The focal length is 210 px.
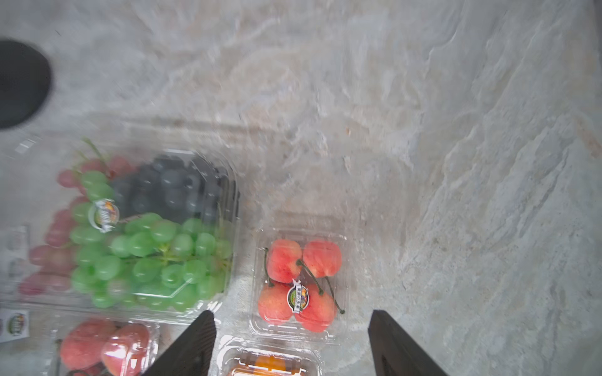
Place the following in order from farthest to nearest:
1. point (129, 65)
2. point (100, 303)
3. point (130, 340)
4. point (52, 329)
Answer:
1. point (129, 65)
2. point (52, 329)
3. point (130, 340)
4. point (100, 303)

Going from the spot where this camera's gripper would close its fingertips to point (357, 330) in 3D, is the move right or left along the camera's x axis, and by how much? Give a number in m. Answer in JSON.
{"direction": "right", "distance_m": 0.075}

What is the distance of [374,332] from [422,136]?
269 millimetres

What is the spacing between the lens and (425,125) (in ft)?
0.926

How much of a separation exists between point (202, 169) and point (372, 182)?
201mm

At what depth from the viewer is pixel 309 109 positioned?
0.926ft

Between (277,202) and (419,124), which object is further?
(419,124)

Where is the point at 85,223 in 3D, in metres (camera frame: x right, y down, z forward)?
(-0.192, 0.021, 0.196)

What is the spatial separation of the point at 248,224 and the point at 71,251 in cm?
16.5

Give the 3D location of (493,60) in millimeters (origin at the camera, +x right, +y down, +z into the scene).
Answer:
(285, -185, 299)

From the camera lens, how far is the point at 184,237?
0.186 meters

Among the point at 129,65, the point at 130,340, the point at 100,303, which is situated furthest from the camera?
the point at 129,65

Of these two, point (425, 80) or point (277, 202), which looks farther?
point (425, 80)

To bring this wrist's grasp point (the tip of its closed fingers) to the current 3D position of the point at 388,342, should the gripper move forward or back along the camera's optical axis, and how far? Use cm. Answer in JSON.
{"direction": "back", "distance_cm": 1.7}

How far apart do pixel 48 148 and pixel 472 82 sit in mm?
570

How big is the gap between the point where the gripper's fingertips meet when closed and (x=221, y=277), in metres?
0.128

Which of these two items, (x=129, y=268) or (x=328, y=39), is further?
(x=328, y=39)

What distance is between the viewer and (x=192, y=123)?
0.277 meters

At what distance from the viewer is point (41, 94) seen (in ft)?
0.895

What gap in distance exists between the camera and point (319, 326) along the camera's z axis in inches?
8.26

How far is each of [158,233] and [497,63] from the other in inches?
18.41

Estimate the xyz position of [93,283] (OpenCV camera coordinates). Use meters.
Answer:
(-0.161, 0.063, 0.171)

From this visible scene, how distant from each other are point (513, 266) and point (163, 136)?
0.465 meters

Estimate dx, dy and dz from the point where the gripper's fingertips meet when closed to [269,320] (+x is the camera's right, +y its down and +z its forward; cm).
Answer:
(-2.3, 6.2, 11.5)

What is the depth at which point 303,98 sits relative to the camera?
284mm

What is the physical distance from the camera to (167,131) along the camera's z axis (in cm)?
27.5

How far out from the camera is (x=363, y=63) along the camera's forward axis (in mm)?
294
